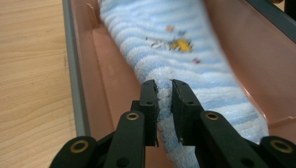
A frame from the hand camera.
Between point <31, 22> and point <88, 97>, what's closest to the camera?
Point <88, 97>
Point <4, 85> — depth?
19.5 centimeters
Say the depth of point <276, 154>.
5.1 centimeters
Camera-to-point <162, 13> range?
19.8 centimeters
